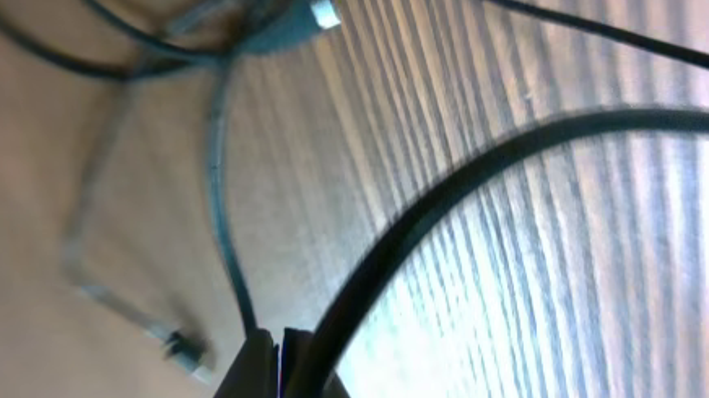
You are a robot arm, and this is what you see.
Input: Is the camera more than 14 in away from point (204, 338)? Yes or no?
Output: No.
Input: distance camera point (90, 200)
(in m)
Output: 0.223 m.
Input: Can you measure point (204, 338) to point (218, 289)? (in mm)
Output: 35 mm.
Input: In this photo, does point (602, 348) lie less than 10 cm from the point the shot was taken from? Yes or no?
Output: No.
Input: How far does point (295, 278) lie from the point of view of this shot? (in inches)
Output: 9.1 in.
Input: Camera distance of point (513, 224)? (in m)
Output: 0.205 m.
